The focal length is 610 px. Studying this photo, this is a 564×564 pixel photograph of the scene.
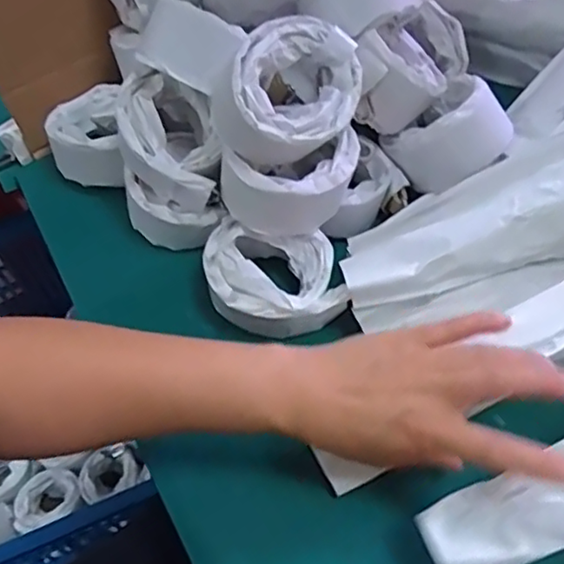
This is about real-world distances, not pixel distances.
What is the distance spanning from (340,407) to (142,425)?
0.369 ft

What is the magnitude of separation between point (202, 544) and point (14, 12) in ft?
1.536

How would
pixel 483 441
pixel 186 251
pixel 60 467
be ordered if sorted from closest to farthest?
pixel 483 441 → pixel 186 251 → pixel 60 467

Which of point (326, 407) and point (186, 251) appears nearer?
point (326, 407)

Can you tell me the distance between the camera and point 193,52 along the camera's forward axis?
0.443 metres

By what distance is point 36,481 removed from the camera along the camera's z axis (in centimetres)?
103.5

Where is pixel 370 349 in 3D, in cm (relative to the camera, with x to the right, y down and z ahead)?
(5.2, 3.9, 36.4)

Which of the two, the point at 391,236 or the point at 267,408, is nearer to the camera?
the point at 267,408

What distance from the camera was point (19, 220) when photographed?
3.265 ft

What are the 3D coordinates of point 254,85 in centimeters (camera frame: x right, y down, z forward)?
(-1.8, -12.5, 38.1)

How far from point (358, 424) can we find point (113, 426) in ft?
0.450

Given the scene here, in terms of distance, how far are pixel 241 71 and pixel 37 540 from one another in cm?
58.9

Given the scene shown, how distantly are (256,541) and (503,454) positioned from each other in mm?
174

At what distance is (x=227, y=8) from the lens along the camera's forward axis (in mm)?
486

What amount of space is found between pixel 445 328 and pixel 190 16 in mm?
285

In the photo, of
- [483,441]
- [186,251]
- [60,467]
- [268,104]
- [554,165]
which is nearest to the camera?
[483,441]

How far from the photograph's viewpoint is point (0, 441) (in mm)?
333

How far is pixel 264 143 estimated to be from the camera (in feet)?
1.374

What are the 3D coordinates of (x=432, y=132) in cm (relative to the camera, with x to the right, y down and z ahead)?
(11.6, -11.6, 47.0)

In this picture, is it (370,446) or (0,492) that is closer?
(370,446)

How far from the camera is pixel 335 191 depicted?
459 millimetres

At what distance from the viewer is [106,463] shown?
106.4 cm

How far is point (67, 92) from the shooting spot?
0.546 metres
